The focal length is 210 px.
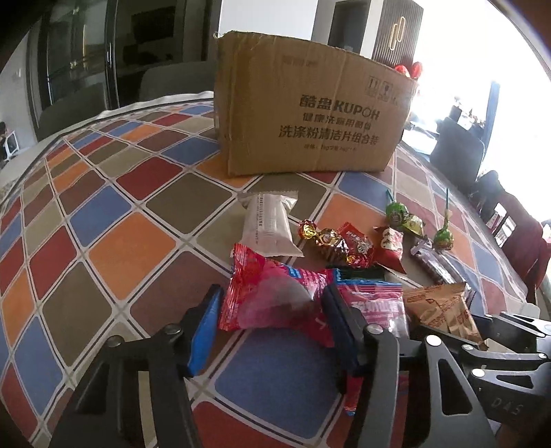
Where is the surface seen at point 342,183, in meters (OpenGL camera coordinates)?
(0.084, 0.062, -0.242)

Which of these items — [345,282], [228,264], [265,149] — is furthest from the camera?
[265,149]

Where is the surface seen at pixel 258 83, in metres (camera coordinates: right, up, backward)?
(-0.012, 0.126, -0.143)

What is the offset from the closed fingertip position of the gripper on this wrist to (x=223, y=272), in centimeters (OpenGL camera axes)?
(-3.5, 0.8, -1.6)

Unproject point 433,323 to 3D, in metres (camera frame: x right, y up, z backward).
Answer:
(0.103, -0.057, -0.098)

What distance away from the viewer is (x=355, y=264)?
0.482 feet

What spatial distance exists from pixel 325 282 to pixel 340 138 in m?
0.168

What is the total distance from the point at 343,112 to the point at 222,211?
15.8cm

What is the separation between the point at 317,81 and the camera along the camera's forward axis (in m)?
0.152

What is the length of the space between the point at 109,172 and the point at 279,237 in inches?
9.76

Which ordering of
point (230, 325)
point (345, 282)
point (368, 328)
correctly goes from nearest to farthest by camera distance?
point (368, 328) → point (230, 325) → point (345, 282)

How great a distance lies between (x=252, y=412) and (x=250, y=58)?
241mm

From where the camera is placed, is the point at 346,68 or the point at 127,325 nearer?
the point at 127,325

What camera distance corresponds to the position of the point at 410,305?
12.1 centimetres

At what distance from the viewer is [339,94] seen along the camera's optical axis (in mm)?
167

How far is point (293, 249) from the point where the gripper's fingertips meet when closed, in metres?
0.033

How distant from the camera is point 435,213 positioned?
23.7 centimetres

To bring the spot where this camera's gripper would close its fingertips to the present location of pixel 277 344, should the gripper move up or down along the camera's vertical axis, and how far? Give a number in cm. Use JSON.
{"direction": "down", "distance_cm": 3.3}

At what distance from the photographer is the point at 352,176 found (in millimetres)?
257

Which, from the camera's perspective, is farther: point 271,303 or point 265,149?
point 265,149

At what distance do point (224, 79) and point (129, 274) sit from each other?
177 mm

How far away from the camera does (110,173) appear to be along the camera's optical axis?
0.693 feet

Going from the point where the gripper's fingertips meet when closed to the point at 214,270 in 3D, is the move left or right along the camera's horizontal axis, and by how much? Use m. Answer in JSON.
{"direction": "left", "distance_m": 0.041}

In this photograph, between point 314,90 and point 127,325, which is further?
point 314,90

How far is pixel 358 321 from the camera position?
0.266 ft

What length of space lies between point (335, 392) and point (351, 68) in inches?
10.21

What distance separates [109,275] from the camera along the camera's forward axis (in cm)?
12.8
